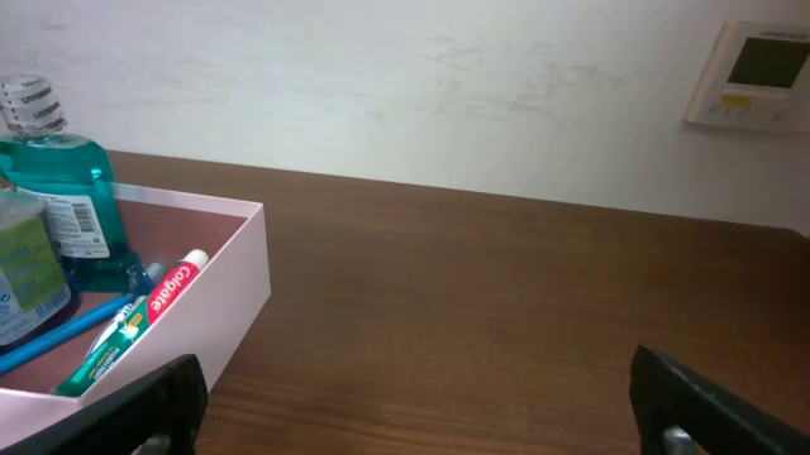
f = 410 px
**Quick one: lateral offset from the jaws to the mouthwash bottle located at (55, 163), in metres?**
Approximately 0.249 m left.

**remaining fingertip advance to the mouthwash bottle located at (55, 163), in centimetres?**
Around 20.9 cm forward.

